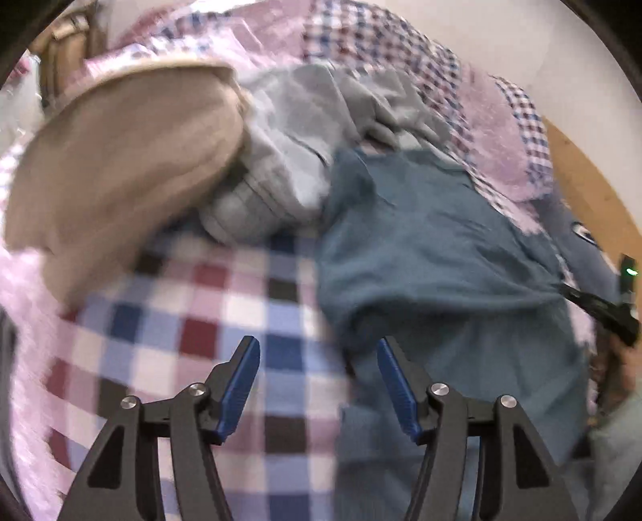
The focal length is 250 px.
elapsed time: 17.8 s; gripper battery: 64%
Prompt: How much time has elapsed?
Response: The elapsed time is 17.8 s.

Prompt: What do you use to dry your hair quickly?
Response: A hair dryer

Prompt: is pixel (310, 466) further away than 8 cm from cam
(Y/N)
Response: Y

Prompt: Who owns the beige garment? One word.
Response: Unknown

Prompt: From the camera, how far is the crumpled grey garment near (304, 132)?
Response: The crumpled grey garment near (304, 132) sits 24.6 cm from the camera.

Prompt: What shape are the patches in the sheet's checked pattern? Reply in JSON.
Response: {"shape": "square"}

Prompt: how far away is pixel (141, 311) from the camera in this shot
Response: From where the picture was taken, pixel (141, 311) is about 12.2 cm away.

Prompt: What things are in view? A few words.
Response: Clothes, patterned bedding, gripper fingers

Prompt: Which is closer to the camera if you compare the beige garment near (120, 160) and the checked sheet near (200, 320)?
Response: Looking at the beige garment near (120, 160) and the checked sheet near (200, 320), what sits nearer the lens is the beige garment.

